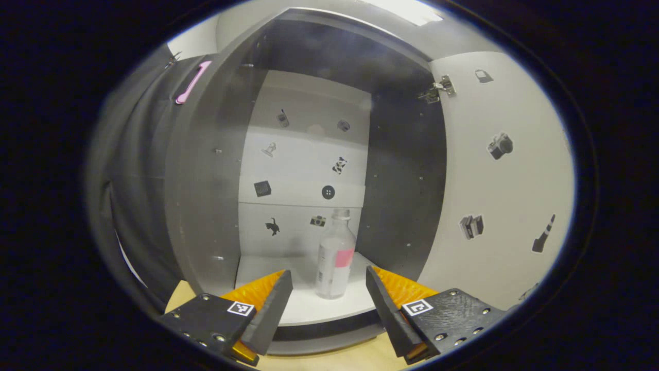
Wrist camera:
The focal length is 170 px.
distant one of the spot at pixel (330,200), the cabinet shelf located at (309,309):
the spot at pixel (330,200)
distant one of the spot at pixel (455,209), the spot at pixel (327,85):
the spot at pixel (327,85)
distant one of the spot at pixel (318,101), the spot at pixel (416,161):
the spot at pixel (318,101)
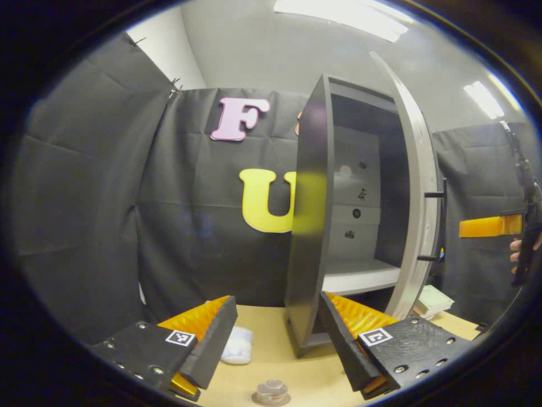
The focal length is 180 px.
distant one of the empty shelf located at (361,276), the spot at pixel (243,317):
the spot at pixel (243,317)
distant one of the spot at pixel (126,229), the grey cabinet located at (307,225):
the spot at pixel (126,229)
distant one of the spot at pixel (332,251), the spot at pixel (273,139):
the spot at pixel (273,139)
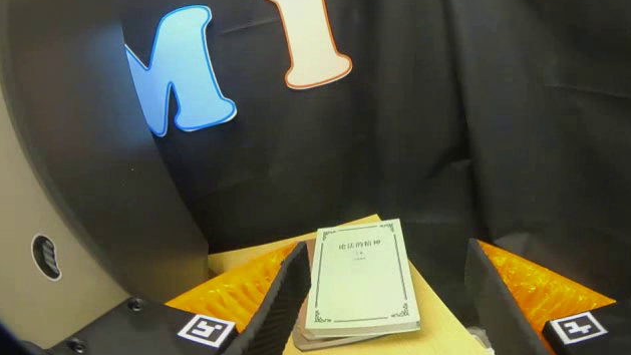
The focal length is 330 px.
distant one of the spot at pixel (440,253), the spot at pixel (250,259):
the spot at pixel (440,253)
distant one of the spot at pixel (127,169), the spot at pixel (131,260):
the spot at pixel (127,169)
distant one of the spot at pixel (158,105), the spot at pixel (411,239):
the spot at pixel (411,239)
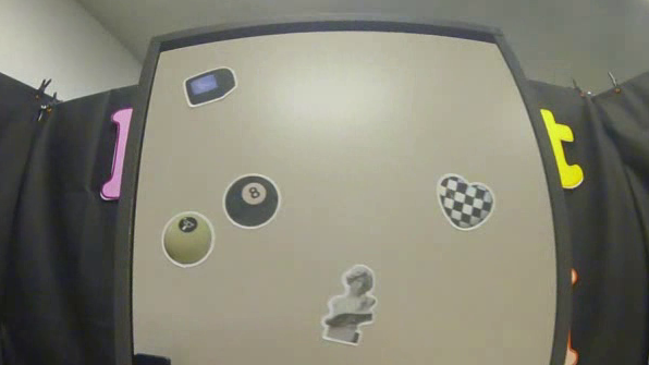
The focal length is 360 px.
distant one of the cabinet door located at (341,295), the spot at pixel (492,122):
the spot at pixel (492,122)
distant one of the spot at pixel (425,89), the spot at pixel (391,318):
the spot at pixel (425,89)
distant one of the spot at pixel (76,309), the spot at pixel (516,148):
the spot at pixel (76,309)
